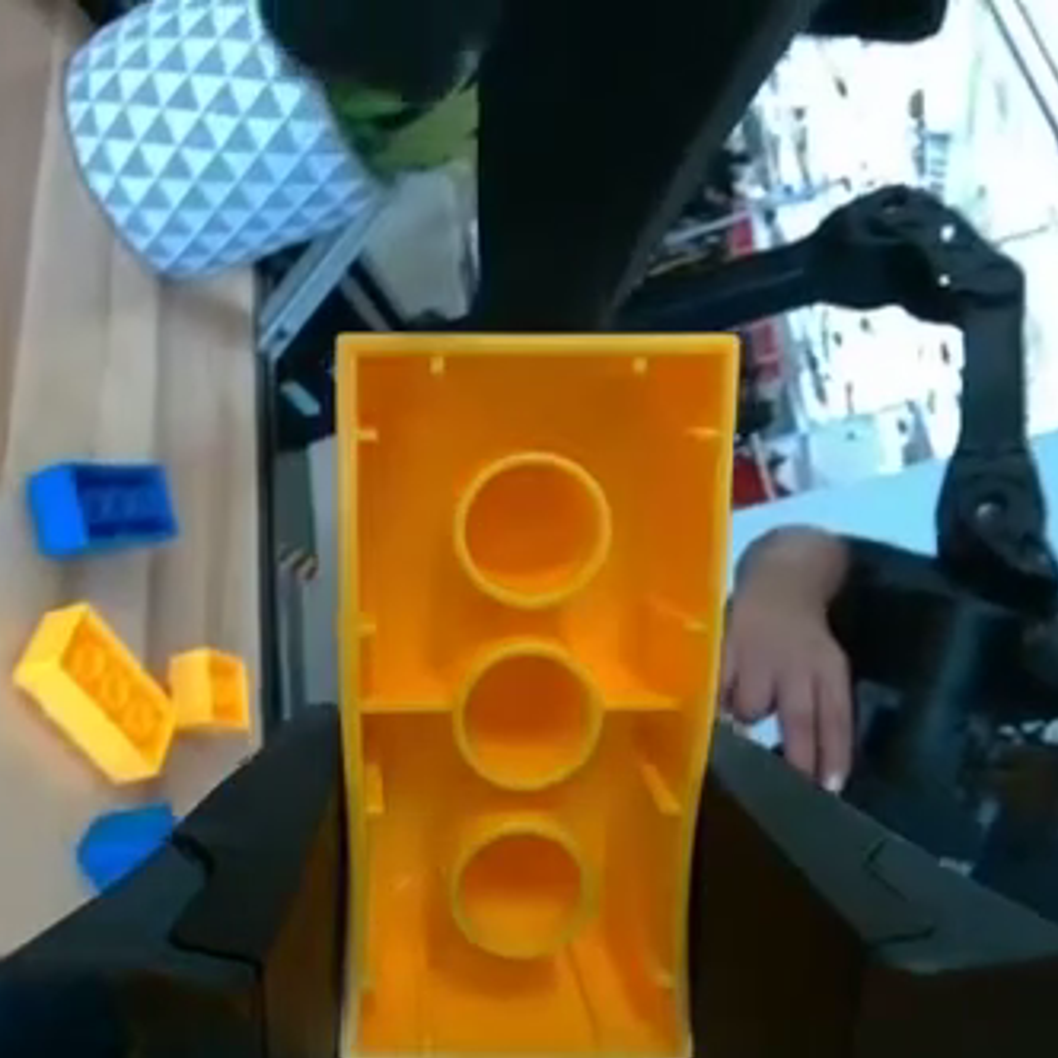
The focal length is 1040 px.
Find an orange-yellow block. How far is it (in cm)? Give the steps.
Position in the image: (540, 447)
Endpoints: (345, 701), (712, 701)
Span in pixels = 712 - 345 = 367 px
Physical span ≈ 3.1 cm
Depth = focal length * physical span / span in pixels = 1040 * 3.1 / 367 = 8.8 cm
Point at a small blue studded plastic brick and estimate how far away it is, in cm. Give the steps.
Position in the image: (106, 839)
Endpoints: (83, 870), (164, 803)
Span in pixels = sqrt((164 - 83)^2 + (870 - 803)^2) = 105 px
Physical span ≈ 3.6 cm
Depth = focal length * physical span / span in pixels = 1040 * 3.6 / 105 = 35.7 cm
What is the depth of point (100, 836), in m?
0.374
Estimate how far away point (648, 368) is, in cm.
8.8
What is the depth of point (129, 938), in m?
0.062
